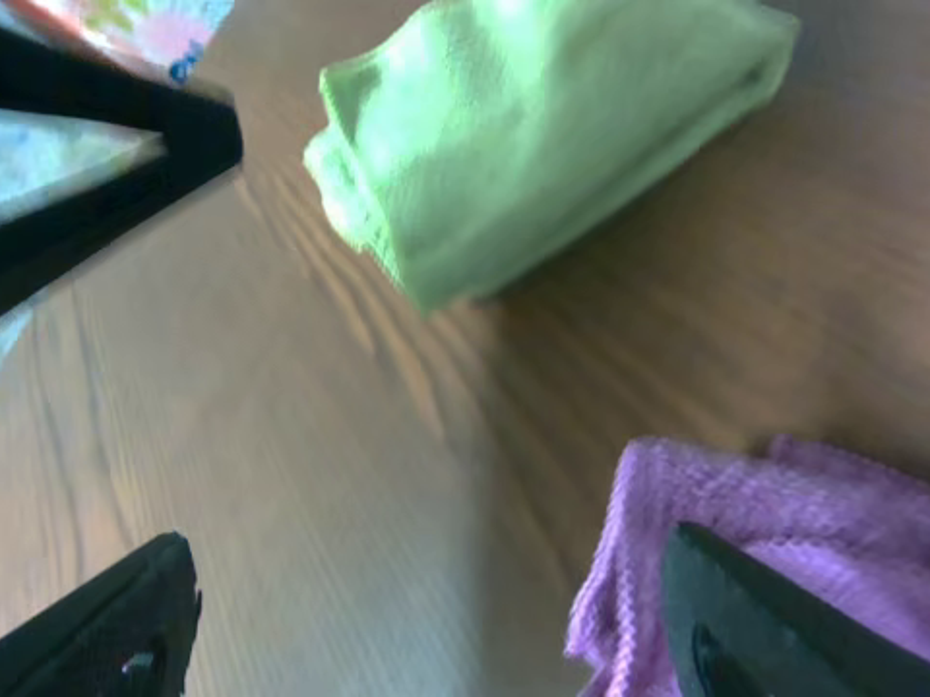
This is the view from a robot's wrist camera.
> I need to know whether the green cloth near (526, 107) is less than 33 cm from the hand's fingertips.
Yep.
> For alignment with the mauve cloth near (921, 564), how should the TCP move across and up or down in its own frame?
It's 10.4 cm to the right and 2.3 cm down.
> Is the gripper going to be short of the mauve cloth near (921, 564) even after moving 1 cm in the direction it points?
Yep.
